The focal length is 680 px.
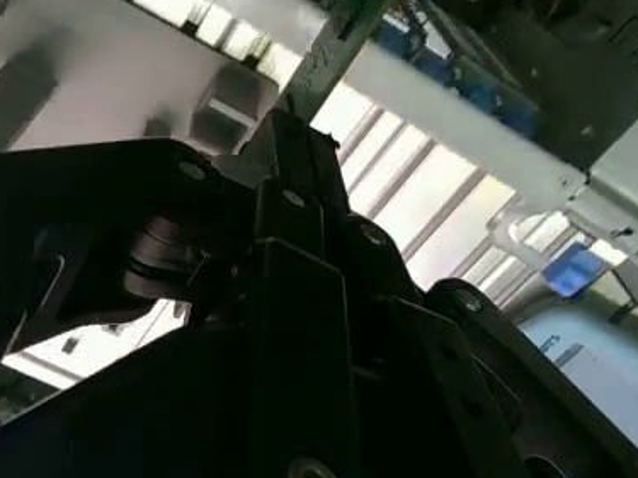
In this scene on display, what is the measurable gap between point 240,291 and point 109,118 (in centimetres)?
32.5

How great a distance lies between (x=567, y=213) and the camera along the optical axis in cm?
25.1

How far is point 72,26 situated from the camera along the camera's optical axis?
0.356m

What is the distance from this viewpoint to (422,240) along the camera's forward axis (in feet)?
1.509

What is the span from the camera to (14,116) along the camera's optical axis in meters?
0.327

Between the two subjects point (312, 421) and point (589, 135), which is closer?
point (312, 421)

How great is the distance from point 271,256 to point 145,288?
2.5cm

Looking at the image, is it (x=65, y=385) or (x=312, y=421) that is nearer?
(x=312, y=421)

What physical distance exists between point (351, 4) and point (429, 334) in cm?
9.8

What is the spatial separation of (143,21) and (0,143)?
0.108 metres

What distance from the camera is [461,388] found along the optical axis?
9.0cm

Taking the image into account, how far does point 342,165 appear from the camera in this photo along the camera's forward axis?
0.424 m

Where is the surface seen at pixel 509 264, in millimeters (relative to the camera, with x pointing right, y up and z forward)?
(128, -16, 475)

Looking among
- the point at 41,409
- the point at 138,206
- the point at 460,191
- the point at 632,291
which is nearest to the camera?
the point at 41,409

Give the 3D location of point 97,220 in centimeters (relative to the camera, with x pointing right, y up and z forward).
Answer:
(-3.1, 0.3, 9.3)

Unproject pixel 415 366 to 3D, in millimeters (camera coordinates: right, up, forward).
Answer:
(13, -17, 93)

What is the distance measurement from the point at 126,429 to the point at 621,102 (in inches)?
8.79

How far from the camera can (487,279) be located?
1.578 feet

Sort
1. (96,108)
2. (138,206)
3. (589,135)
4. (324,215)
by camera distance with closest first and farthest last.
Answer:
(138,206)
(324,215)
(589,135)
(96,108)

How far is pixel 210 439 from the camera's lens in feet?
0.239

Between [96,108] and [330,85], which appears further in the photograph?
[96,108]

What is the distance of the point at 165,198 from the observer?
0.106 m

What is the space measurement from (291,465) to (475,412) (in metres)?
0.031
